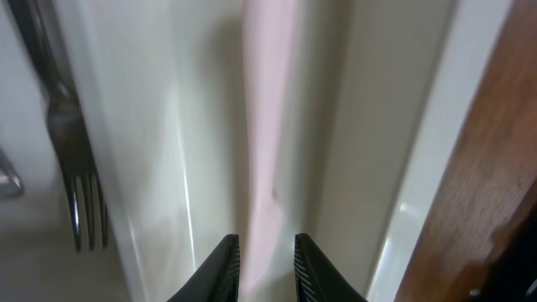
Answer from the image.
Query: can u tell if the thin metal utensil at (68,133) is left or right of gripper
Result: From what I can see, left.
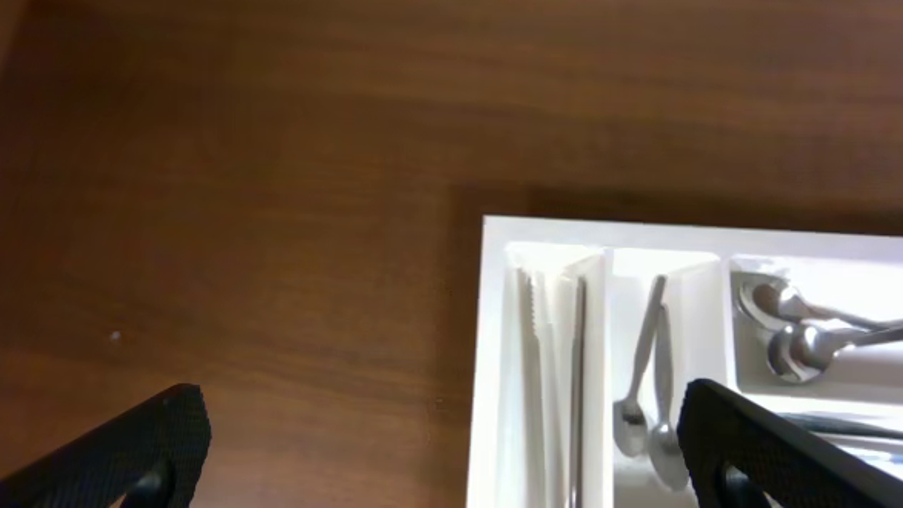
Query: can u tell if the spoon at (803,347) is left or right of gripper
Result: From what I can see, right.
